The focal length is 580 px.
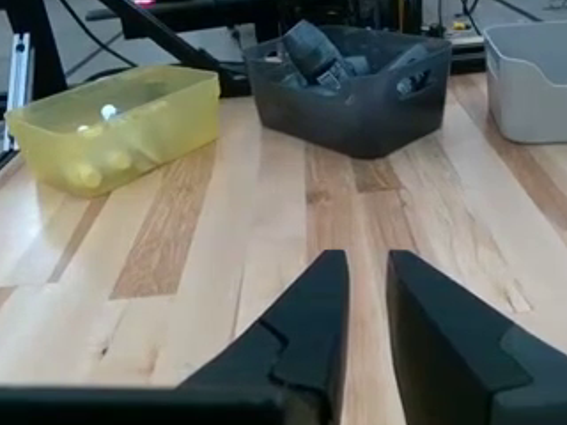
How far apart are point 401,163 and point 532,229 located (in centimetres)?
14.5

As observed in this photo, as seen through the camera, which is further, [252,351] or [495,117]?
[495,117]

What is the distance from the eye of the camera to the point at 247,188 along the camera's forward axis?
0.510m

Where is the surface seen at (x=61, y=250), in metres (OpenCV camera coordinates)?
(-0.172, 0.029, 0.457)

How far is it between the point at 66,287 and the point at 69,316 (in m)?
0.035

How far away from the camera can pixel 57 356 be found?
351 millimetres

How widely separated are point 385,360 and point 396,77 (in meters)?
0.285

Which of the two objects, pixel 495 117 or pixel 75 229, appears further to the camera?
pixel 495 117

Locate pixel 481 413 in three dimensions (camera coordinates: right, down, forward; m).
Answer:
(0.021, 0.021, 0.062)

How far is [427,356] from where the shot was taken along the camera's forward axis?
0.079m

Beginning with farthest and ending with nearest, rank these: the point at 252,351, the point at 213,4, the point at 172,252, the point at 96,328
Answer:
the point at 213,4 → the point at 172,252 → the point at 96,328 → the point at 252,351

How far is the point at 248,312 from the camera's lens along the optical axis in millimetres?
364

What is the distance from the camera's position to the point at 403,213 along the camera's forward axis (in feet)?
1.453

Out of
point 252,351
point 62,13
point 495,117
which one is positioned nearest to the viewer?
point 252,351

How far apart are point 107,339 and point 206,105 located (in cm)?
29.9

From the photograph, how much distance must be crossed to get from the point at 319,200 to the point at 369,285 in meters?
0.121

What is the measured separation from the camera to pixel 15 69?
69.5 cm

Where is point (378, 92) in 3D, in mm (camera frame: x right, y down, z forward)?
(84, -106, 502)

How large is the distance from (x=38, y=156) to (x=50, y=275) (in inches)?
6.53

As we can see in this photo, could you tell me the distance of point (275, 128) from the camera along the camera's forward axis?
616mm

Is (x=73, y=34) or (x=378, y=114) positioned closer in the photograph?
(x=378, y=114)

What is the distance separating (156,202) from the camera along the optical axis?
507mm

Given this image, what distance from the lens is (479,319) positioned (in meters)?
0.075
